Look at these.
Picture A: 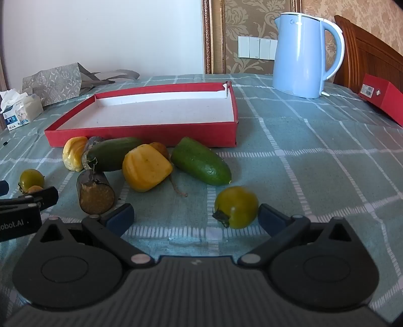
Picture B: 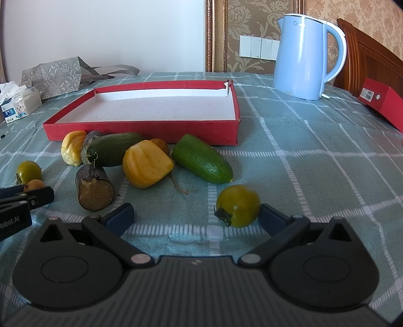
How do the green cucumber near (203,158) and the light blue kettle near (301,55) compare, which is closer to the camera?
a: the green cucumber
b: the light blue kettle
a

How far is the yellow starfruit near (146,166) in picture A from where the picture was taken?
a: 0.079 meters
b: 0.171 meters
b

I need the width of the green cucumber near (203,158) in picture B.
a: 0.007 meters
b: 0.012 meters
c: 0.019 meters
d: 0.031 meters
d

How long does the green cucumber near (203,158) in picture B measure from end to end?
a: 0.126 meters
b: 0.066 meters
b

